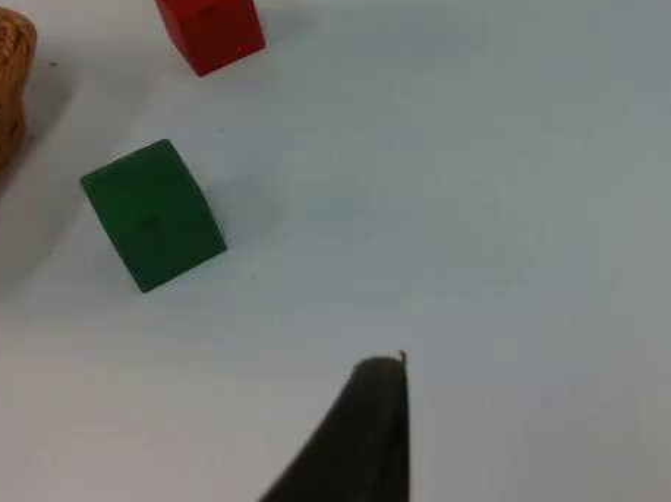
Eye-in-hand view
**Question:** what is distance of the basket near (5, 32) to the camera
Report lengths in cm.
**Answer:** Looks like 51.6 cm.

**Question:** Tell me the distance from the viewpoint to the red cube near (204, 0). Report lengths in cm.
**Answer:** 54.7 cm or so.

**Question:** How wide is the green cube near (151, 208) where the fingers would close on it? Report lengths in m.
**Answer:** Best guess: 0.048 m.

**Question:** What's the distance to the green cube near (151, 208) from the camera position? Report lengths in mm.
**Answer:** That's 444 mm.

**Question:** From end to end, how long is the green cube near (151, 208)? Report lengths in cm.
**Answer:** 6.8 cm.

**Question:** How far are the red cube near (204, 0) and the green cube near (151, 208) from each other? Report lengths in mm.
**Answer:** The distance is about 161 mm.

